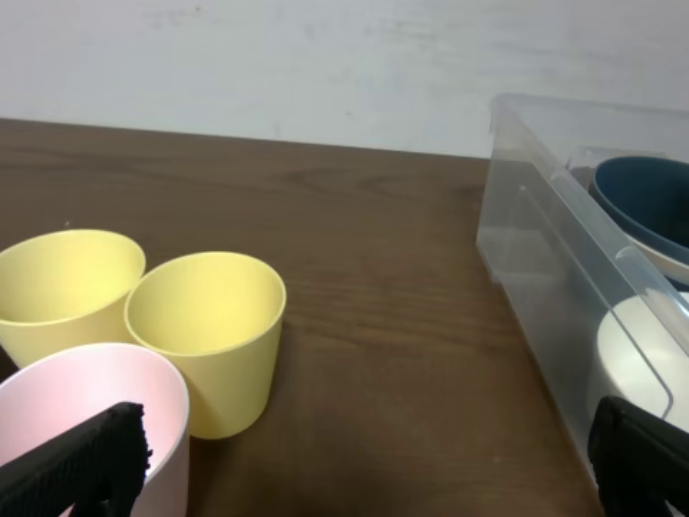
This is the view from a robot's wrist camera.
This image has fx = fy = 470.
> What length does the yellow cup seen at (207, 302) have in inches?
4
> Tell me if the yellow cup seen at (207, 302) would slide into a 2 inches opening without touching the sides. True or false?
False.
